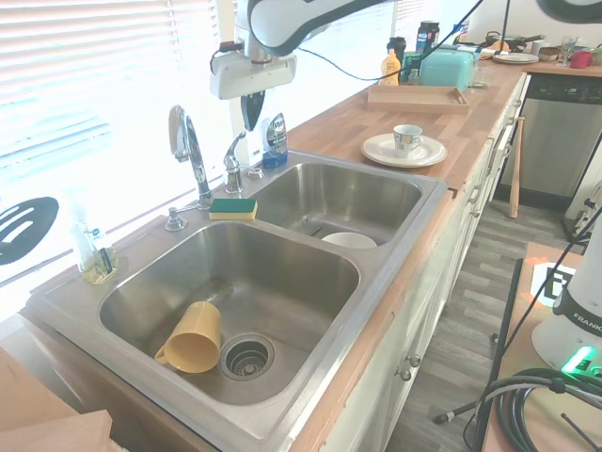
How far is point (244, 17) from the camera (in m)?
0.651
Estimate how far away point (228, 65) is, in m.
0.677
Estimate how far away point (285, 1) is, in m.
0.524
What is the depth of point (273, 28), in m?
0.545
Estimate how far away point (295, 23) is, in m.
0.536
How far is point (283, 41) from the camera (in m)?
0.557
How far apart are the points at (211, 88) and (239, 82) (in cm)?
5.5
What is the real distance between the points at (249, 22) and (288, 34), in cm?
6.5
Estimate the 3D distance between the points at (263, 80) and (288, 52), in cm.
19.1
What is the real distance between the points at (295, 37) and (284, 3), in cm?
4.6
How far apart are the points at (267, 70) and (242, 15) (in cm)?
11.7
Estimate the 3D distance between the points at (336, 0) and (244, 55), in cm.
24.1
